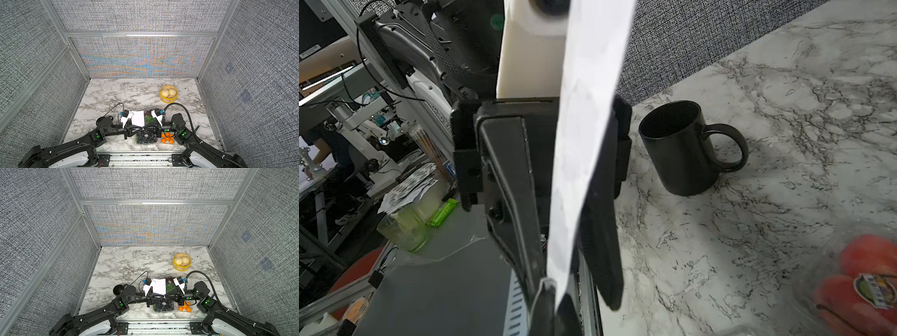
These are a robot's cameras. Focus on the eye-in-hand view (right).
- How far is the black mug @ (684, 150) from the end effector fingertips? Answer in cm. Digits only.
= 34.2
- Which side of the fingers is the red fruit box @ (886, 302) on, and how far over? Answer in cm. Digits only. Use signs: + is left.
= -23.2
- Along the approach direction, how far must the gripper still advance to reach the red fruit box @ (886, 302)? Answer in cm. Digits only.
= 8.1
